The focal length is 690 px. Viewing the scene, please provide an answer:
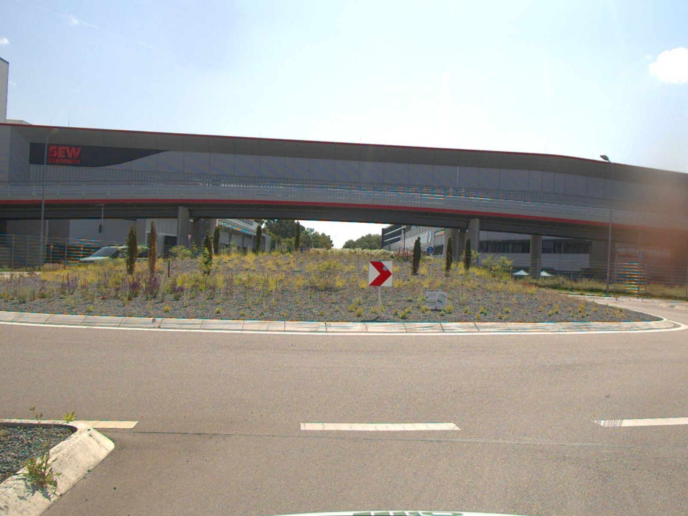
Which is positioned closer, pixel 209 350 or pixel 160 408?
pixel 160 408

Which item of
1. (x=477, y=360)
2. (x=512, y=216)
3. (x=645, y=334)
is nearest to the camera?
(x=477, y=360)

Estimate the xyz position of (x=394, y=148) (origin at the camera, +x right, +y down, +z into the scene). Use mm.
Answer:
(5028, -10392, 69289)

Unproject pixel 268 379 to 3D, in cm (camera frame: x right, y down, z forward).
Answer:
(-91, 140, 848)

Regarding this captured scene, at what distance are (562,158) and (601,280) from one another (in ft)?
64.3

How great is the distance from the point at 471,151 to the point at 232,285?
175ft

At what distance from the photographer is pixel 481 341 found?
12301 mm

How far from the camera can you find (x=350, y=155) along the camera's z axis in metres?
69.9

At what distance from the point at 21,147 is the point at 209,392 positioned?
7018cm

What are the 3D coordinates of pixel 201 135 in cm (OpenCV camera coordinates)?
(-1401, -1147, 6871)

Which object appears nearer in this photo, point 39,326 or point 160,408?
point 160,408

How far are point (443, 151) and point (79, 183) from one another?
3657 cm

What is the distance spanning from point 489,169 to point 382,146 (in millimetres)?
11332

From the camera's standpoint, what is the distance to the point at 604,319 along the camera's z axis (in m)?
17.4

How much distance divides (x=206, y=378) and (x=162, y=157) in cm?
6529

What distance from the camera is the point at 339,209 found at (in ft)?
198

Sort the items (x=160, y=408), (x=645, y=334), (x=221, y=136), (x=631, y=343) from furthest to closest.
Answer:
(x=221, y=136) > (x=645, y=334) > (x=631, y=343) > (x=160, y=408)

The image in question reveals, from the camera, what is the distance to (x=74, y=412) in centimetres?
657

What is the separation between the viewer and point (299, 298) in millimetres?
16366

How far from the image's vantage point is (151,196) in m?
58.2

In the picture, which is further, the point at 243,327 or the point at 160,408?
the point at 243,327

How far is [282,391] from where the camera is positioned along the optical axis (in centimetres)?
771

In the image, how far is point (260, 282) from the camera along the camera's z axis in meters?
19.8
